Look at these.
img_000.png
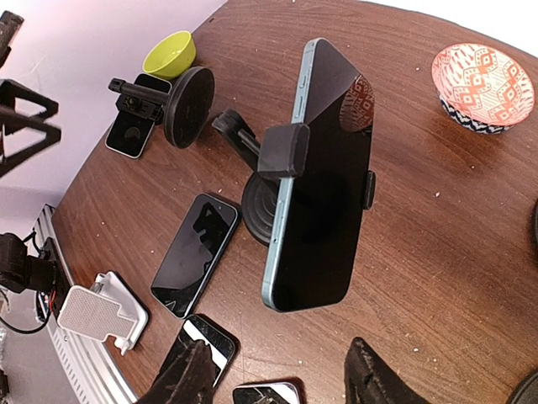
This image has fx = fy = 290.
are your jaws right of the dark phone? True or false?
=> true
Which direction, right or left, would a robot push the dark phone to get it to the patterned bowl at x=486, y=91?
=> right
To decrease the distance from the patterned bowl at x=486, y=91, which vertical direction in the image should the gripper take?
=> up
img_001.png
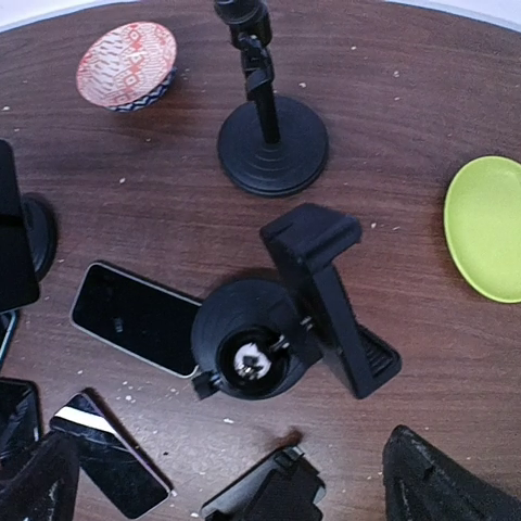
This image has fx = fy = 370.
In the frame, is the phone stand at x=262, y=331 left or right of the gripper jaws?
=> right
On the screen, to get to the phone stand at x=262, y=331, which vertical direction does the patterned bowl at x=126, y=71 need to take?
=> down
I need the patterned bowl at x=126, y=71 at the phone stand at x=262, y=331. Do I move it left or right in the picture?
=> right
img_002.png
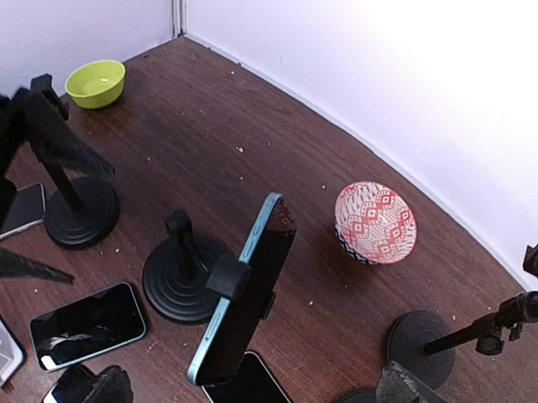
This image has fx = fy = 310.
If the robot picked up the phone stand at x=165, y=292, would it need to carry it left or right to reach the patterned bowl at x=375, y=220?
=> right
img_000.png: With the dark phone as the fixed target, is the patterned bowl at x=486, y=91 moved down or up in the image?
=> down
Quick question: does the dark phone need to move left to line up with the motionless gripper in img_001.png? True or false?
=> false
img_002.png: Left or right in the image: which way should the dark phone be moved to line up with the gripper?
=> right
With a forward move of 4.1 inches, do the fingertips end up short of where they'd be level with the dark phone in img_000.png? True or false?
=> true
